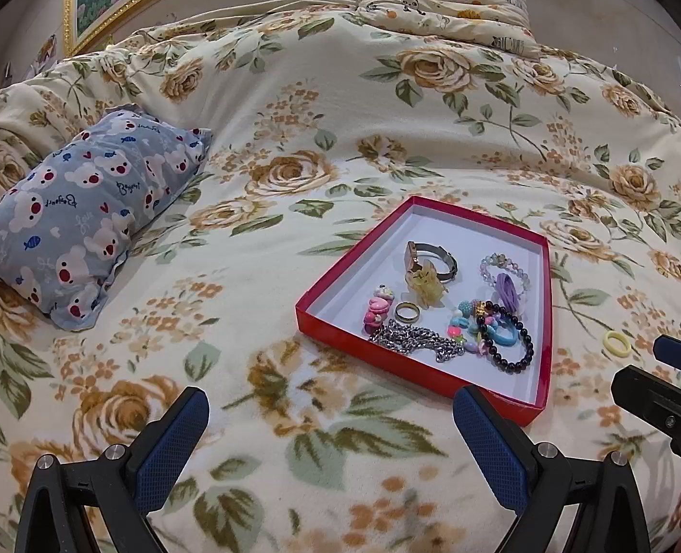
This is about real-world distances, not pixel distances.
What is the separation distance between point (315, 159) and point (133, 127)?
407 millimetres

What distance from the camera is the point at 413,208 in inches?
17.25

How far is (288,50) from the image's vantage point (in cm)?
50.7

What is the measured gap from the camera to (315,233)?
42.6cm

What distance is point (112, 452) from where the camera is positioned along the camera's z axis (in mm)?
56

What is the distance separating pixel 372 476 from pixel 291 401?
0.306 feet

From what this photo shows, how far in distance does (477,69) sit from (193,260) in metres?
0.685

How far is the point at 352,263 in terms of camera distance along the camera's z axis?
31.4cm

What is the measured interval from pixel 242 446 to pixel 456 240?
346 millimetres

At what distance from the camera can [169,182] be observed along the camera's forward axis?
21.49 inches

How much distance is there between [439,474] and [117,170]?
24.52 inches

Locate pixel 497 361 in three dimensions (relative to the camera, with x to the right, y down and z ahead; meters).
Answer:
(0.132, 0.068, 0.216)

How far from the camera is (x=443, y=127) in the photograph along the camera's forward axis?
0.538 metres

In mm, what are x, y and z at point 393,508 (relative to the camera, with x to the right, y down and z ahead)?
(31, 129, 128)

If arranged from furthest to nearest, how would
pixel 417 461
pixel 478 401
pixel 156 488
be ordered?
pixel 417 461 > pixel 478 401 > pixel 156 488

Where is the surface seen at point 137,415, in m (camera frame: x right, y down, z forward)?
(-0.198, 0.130, 0.216)

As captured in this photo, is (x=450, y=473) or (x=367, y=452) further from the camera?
(x=367, y=452)

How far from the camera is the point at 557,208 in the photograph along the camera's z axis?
1.487 feet

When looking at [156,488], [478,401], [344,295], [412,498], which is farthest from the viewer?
[344,295]

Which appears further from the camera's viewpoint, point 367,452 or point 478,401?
point 367,452

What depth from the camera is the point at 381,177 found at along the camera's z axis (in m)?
0.555

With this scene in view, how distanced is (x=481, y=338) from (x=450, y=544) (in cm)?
17.0

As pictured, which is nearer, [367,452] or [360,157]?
[367,452]
